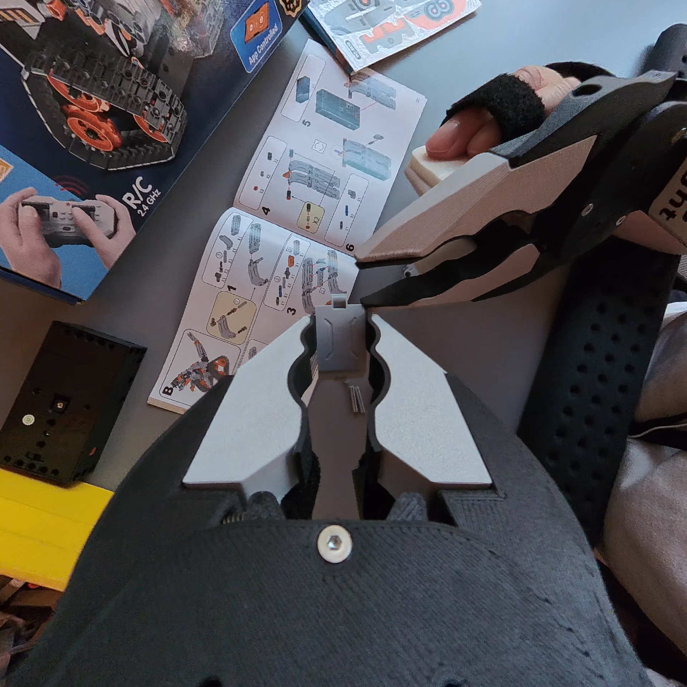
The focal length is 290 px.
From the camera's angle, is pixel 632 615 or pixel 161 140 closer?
pixel 161 140

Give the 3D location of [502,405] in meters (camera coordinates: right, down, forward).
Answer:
(0.154, 0.060, 0.279)

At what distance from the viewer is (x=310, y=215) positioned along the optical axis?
0.850ft

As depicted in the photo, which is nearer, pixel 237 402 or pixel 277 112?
pixel 237 402

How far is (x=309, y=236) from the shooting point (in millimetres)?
261

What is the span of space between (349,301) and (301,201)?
99 millimetres

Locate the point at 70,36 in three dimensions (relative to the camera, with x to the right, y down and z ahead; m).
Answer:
(-0.144, -0.162, 0.153)

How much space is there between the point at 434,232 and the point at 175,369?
0.742 ft

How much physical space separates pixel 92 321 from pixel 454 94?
0.399 metres

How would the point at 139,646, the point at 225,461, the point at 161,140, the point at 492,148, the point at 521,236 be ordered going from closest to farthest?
1. the point at 139,646
2. the point at 225,461
3. the point at 492,148
4. the point at 521,236
5. the point at 161,140

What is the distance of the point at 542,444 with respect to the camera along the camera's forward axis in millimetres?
261

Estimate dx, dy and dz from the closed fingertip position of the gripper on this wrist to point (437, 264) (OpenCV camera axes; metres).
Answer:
(0.051, -0.028, 0.003)

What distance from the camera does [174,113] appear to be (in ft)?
0.668

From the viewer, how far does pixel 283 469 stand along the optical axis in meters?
0.070

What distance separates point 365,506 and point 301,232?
0.251 metres

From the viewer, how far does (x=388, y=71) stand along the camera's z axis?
284mm

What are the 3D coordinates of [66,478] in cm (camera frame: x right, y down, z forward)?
(-19.6, 9.6, 20.4)

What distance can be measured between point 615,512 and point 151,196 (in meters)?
0.468

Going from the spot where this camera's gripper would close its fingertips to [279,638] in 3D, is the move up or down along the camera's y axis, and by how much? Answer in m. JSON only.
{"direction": "down", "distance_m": 0.056}

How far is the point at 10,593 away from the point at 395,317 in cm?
33.2

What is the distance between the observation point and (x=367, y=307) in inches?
5.59

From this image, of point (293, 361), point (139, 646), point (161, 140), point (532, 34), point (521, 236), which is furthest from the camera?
point (532, 34)

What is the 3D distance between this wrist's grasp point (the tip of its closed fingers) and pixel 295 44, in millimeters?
299

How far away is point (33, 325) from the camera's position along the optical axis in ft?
0.750

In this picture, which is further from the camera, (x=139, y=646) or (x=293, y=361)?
(x=293, y=361)

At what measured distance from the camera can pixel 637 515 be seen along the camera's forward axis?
240 millimetres

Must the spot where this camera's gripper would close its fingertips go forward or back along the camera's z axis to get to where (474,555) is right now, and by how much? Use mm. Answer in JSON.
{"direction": "back", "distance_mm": 104}
